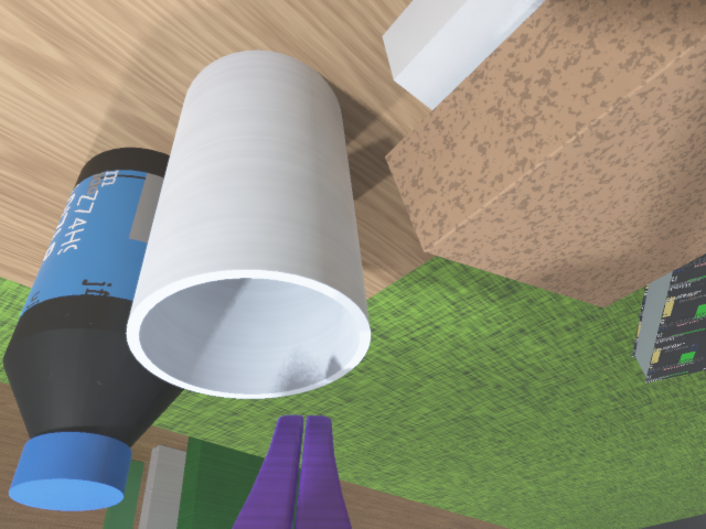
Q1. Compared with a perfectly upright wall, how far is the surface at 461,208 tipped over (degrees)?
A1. 14°.

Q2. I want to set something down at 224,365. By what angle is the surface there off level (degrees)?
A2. 90°.

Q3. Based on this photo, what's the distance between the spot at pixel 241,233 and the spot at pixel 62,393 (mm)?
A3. 78 mm.

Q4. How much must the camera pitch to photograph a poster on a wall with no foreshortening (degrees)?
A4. 40°.

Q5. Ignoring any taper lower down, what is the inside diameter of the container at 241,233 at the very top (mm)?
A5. 59 mm.

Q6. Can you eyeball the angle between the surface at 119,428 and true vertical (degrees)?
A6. 32°.

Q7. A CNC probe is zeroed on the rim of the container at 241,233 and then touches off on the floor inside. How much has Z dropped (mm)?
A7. 99 mm.

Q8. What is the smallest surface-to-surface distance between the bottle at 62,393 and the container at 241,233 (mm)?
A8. 7 mm.

